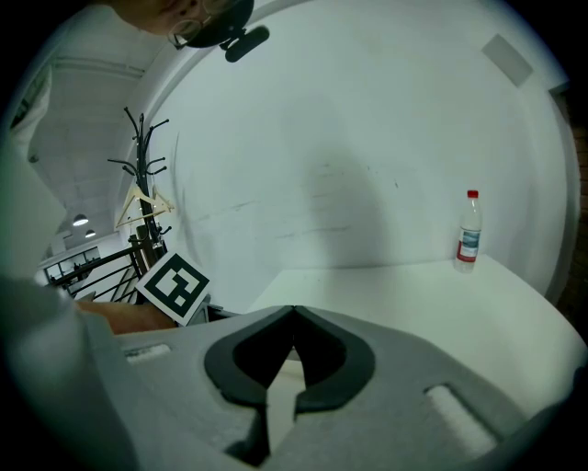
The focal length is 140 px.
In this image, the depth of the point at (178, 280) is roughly 118 mm.
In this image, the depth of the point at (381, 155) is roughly 351 mm.
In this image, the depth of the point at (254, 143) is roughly 481 mm.
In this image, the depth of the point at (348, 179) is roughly 406 mm.
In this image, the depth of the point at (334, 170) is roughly 414 mm.
